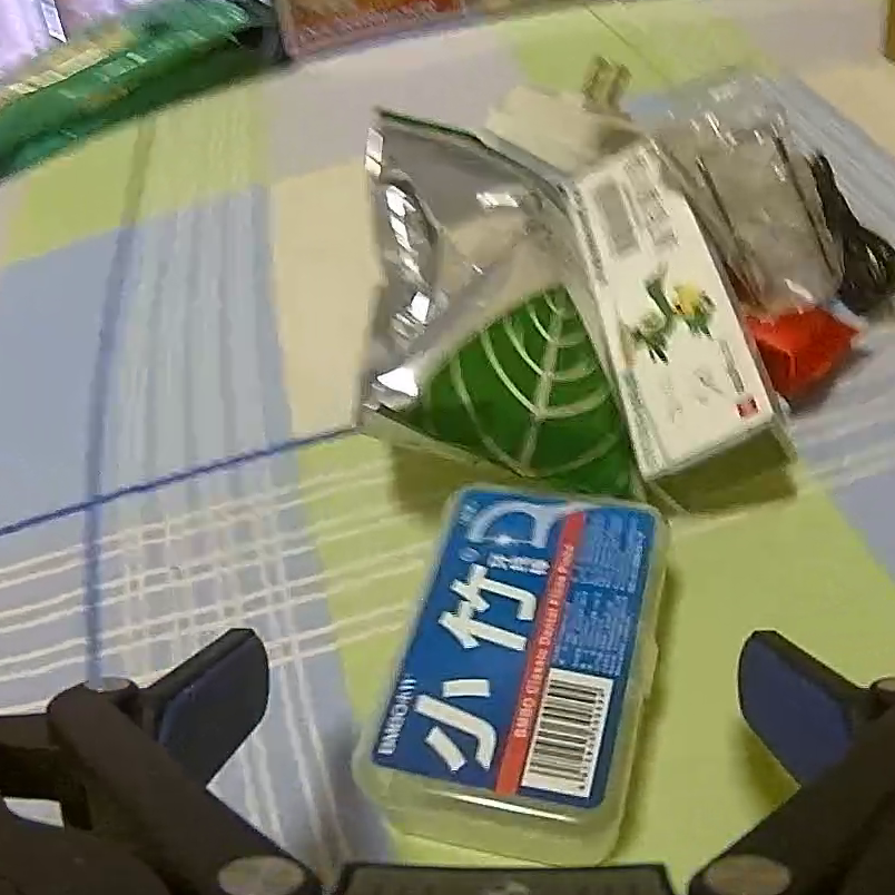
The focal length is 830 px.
Could you figure out which of the checked tablecloth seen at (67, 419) and the foil bag is farther away? Format: JSON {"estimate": "checked tablecloth"}
open gripper how much for the blue-labelled plastic box, in cm? Format: JSON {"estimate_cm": 5}
Report the point-to-point distance between the blue-labelled plastic box seen at (518, 669) and the foil bag seen at (478, 317). Report lengths in cm. Format: JSON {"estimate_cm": 10}
